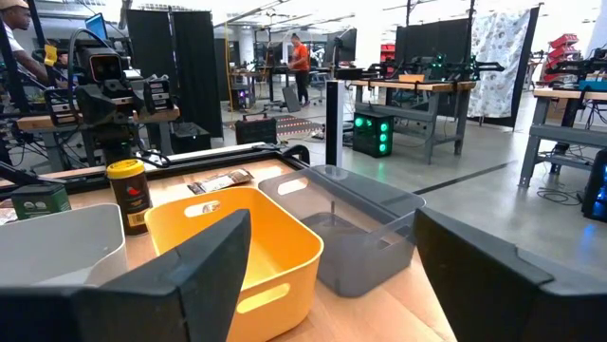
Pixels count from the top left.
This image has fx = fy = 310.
In terms of depth, which comes first from the camera: the point at (223, 68) or the point at (539, 111)?
(A) the point at (223, 68) (B) the point at (539, 111)

B

Can you see whether the point at (142, 51) or the point at (301, 21) is farther from the camera?
(A) the point at (142, 51) (B) the point at (301, 21)

B

Who is nearer to the camera, the point at (441, 316) or the point at (530, 64)?
(A) the point at (441, 316) (B) the point at (530, 64)

A

How much distance separates the camera from the point at (193, 294)?
(A) 6 centimeters (B) 3 centimeters

A

What's the distance between the point at (193, 294) and the point at (539, 111)?
(A) 138 centimeters (B) 32 centimeters (C) 67 centimeters (D) 285 centimeters

D

Give the 3D distance separating the point at (530, 64) and the point at (441, 316).
(A) 275 centimeters (B) 455 centimeters (C) 166 centimeters

B

